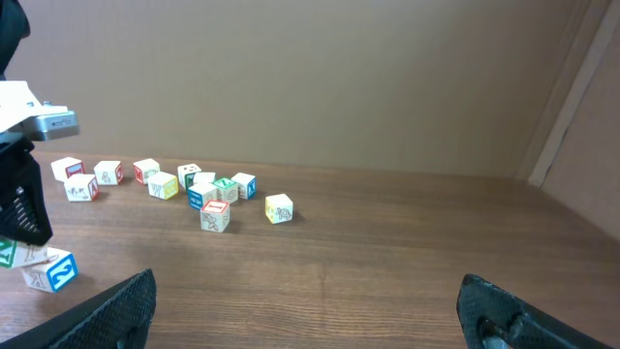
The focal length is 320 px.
> What lateral offset separates the pale wooden cube near (48, 275) from the gripper's fingertips? A rough figure will do.
left: 246 millimetres
> How far ahead of your fingertips is the pale wooden cube near (48, 275), counting only the way the gripper faces? A rough figure will do.
155 millimetres
